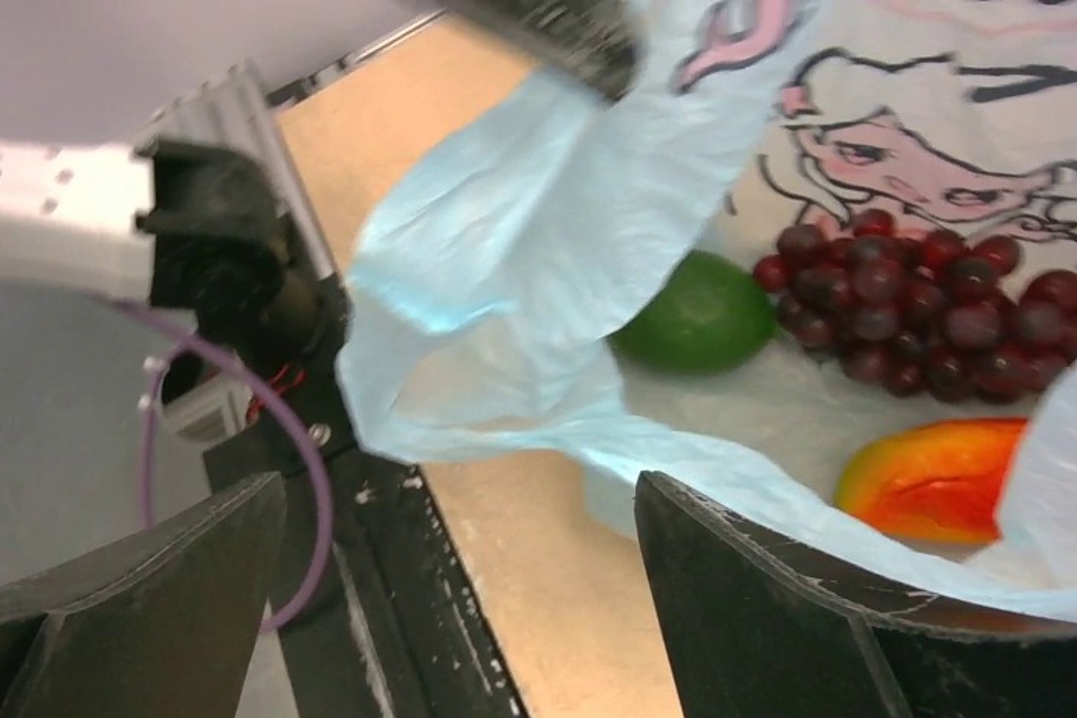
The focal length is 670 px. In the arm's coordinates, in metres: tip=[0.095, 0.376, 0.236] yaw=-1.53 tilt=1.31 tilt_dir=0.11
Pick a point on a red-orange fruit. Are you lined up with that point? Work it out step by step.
Red-orange fruit: pixel (935, 481)
Where the gripper would land if it went straight down: (580, 622)
Error right in the picture ≈ 0.166 m
Error up in the picture ≈ 0.047 m
Picture right, in the arm's axes = (cos(yaw), sin(yaw)) = (cos(-1.53), sin(-1.53)) = (0.041, -0.999)
Picture up, in the arm's axes = (-sin(yaw), cos(yaw)) = (0.999, 0.041)
Move = error right * picture right + error up * picture up = 0.166 * (0.041, -0.999) + 0.047 * (0.999, 0.041) = (0.054, -0.164) m
New position = tip + move = (0.095, 0.376) + (0.054, -0.164) = (0.149, 0.212) m
Distance to move = sqrt(0.054^2 + (-0.164)^2) = 0.173 m
Lined up (within 0.02 m)? 0.173 >= 0.02, so no
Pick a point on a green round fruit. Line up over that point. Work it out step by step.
Green round fruit: pixel (698, 313)
Where the gripper would land if it went straight down: (580, 622)
Error right in the picture ≈ 0.079 m
Error up in the picture ≈ 0.139 m
Picture right, in the arm's axes = (cos(yaw), sin(yaw)) = (cos(-1.53), sin(-1.53)) = (0.041, -0.999)
Picture up, in the arm's axes = (-sin(yaw), cos(yaw)) = (0.999, 0.041)
Move = error right * picture right + error up * picture up = 0.079 * (0.041, -0.999) + 0.139 * (0.999, 0.041) = (0.142, -0.073) m
New position = tip + move = (0.095, 0.376) + (0.142, -0.073) = (0.237, 0.303) m
Distance to move = sqrt(0.142^2 + (-0.073)^2) = 0.160 m
Lined up to begin with (within 0.02 m)? 0.160 >= 0.02, so no
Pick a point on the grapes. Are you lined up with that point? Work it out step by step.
Grapes: pixel (935, 313)
Where the gripper would land if it went straight down: (580, 622)
Error right in the picture ≈ 0.182 m
Error up in the picture ≈ 0.120 m
Picture right, in the arm's axes = (cos(yaw), sin(yaw)) = (cos(-1.53), sin(-1.53)) = (0.041, -0.999)
Picture up, in the arm's axes = (-sin(yaw), cos(yaw)) = (0.999, 0.041)
Move = error right * picture right + error up * picture up = 0.182 * (0.041, -0.999) + 0.120 * (0.999, 0.041) = (0.127, -0.177) m
New position = tip + move = (0.095, 0.376) + (0.127, -0.177) = (0.222, 0.199) m
Distance to move = sqrt(0.127^2 + (-0.177)^2) = 0.218 m
Lined up (within 0.02 m)? 0.218 >= 0.02, so no
